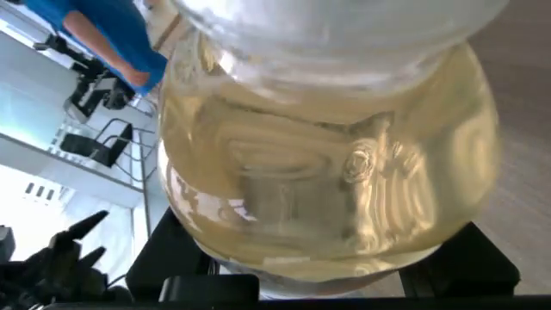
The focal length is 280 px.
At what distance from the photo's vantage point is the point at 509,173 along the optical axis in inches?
12.54

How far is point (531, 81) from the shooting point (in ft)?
1.150

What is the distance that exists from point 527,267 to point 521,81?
233mm

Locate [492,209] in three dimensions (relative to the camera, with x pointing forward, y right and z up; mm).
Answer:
(312, 244, -64)

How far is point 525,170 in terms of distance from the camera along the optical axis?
30.9cm

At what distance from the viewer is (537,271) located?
0.267m

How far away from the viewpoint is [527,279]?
0.268 m

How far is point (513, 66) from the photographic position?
1.230 feet

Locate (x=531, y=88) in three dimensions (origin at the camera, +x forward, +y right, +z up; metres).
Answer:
(0.346, 0.318, 0.080)

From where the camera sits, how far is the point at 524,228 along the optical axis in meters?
0.287

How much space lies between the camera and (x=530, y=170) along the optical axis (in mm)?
306

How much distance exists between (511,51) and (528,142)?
0.491 feet

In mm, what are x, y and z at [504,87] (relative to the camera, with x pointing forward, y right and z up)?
(369, 303, 87)

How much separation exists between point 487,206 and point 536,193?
4.5 centimetres

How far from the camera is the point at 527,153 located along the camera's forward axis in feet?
1.036
